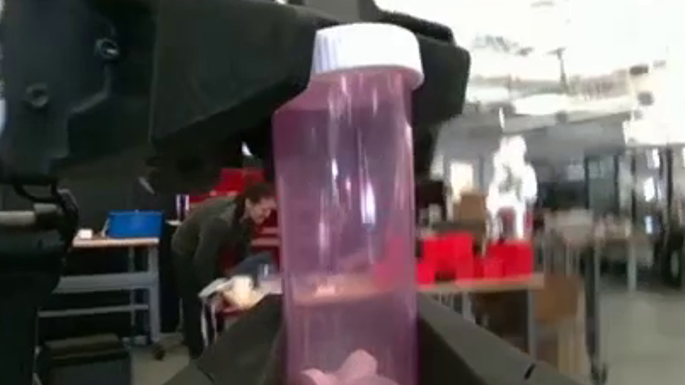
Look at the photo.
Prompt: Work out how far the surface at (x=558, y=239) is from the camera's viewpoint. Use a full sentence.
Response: Looking through the camera, the surface at (x=558, y=239) is about 351.5 centimetres away.

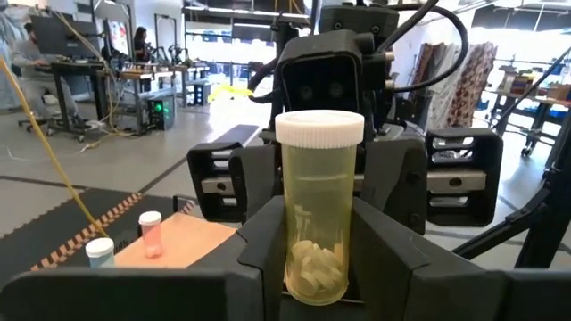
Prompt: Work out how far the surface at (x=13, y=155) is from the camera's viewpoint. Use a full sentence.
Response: Looking through the camera, the surface at (x=13, y=155) is about 301.0 centimetres away.

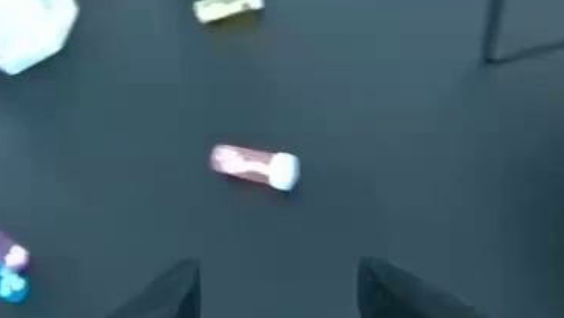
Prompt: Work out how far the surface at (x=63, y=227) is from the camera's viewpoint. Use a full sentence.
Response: Looking through the camera, the surface at (x=63, y=227) is about 41.0 centimetres away.

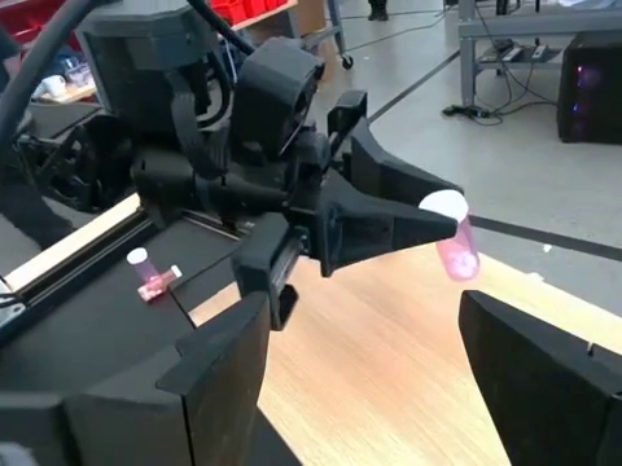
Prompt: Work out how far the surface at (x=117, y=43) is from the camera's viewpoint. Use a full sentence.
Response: Looking through the camera, the surface at (x=117, y=43) is about 22.0 centimetres away.

